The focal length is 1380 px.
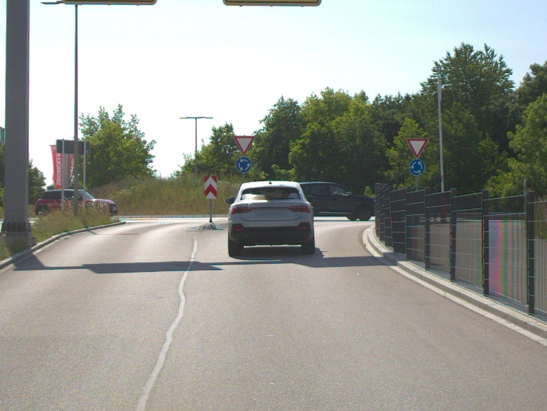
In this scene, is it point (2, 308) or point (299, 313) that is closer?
point (299, 313)

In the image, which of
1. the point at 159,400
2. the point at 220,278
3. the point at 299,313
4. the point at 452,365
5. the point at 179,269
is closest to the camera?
the point at 159,400

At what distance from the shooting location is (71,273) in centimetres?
2467

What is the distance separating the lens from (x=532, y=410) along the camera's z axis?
9.51m

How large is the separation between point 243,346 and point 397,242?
18781 millimetres

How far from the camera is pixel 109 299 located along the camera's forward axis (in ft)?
63.3

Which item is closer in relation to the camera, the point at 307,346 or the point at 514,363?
the point at 514,363

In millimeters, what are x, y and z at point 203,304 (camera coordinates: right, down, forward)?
(-923, 1283, 18123)

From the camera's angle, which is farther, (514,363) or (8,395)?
(514,363)

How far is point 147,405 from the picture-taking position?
978cm

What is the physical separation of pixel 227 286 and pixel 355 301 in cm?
336

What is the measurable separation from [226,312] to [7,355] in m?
4.35

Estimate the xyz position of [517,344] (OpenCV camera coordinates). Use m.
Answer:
(2.33, 1.32, 13.24)

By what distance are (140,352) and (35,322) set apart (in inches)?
141

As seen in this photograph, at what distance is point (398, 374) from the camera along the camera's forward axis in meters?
11.3

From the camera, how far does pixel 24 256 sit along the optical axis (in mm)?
28903

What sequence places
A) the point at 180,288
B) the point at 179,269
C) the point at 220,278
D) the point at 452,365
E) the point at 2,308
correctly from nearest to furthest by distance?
the point at 452,365, the point at 2,308, the point at 180,288, the point at 220,278, the point at 179,269

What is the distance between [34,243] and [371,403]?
75.8ft

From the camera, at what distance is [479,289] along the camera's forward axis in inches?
749

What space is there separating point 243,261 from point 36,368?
15383 mm

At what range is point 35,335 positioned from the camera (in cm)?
1480

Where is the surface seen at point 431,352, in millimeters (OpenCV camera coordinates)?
(1458, 1346, 12801)

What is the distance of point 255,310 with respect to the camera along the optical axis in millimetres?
17059
